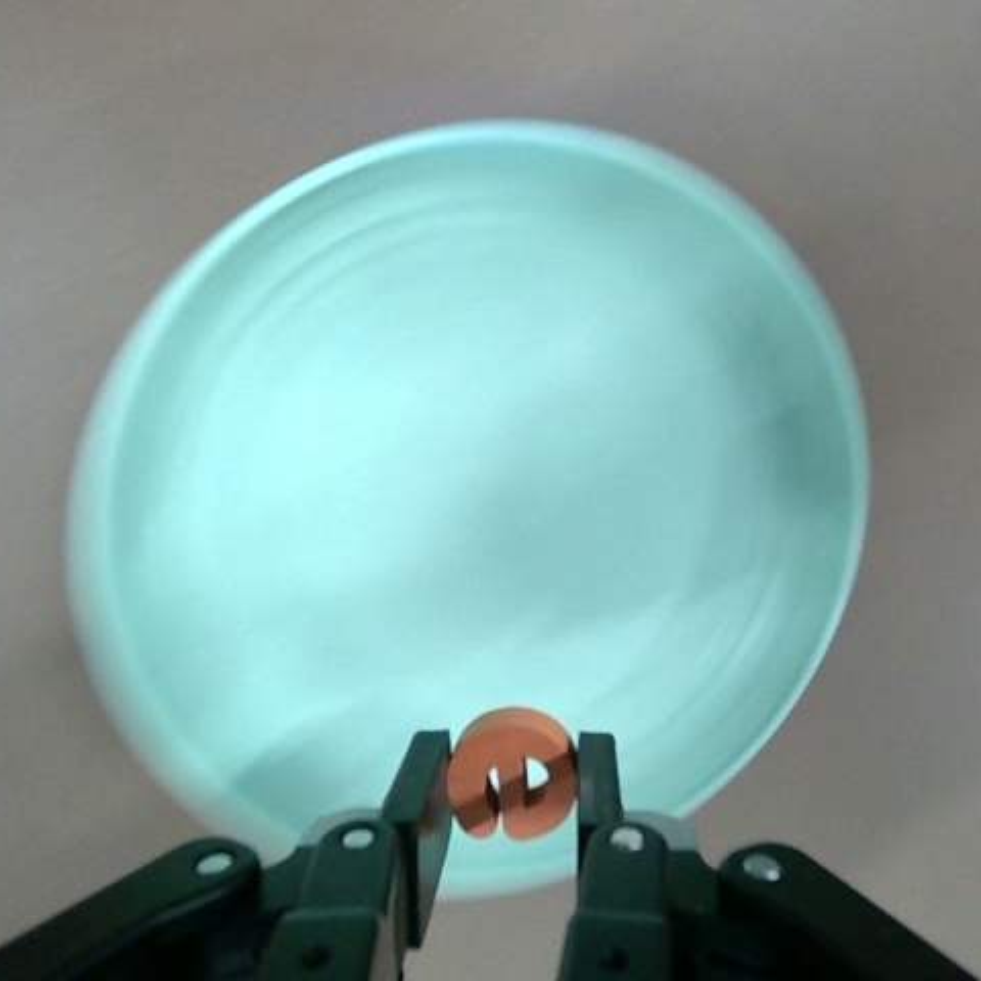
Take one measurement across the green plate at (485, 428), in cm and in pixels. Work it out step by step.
Actual size ≈ 20.8 cm
Edges: (70, 523), (862, 437)
Size in pixels = √((862 - 70)² + (523 - 437)²) = 797 px
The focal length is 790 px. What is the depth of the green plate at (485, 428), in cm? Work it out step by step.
Depth = focal length · actual size / size in pixels = 790 · 20.8 / 797 = 20.6 cm
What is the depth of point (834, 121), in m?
0.223
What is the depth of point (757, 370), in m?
0.216
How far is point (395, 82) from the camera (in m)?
0.190
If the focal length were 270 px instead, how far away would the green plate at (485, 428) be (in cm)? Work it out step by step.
Depth = focal length · actual size / size in pixels = 270 · 20.8 / 797 = 7.0 cm
